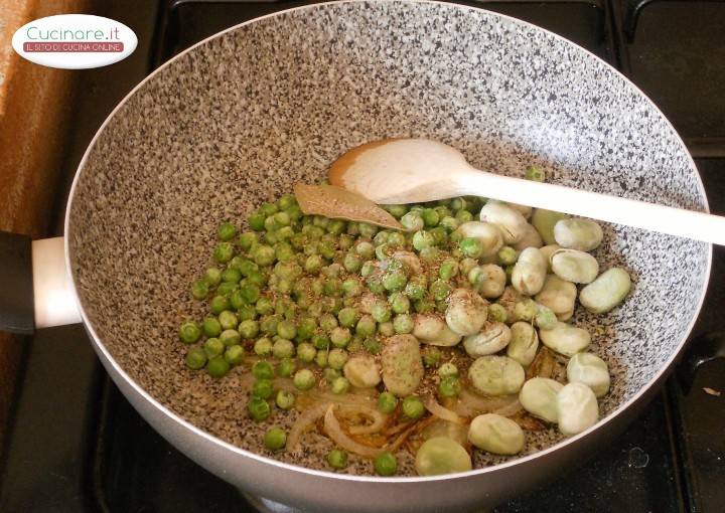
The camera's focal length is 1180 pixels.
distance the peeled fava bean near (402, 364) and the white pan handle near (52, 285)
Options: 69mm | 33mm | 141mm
141mm
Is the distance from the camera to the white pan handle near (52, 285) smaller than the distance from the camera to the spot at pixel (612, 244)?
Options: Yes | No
Yes
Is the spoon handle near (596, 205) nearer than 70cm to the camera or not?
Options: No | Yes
Yes
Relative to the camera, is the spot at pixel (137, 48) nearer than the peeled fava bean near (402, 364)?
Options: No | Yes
No
